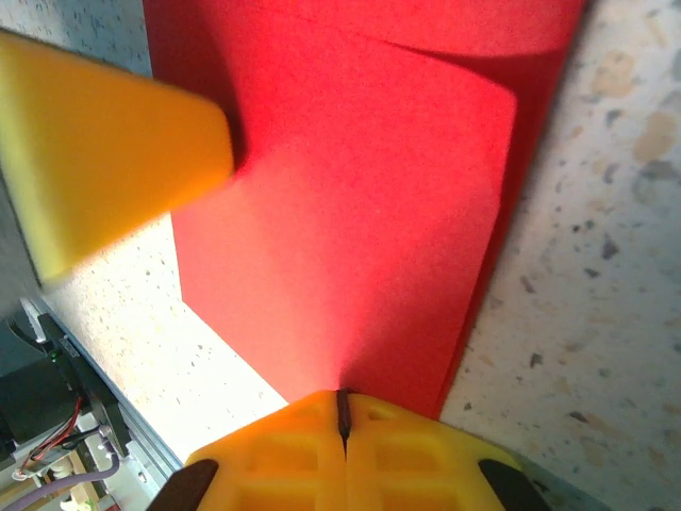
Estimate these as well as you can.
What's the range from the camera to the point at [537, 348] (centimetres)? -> 5.6
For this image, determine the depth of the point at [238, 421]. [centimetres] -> 14.9
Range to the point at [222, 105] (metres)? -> 0.086
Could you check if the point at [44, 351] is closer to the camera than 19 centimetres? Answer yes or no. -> no
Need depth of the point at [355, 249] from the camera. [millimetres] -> 73
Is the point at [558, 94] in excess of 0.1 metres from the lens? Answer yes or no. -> no
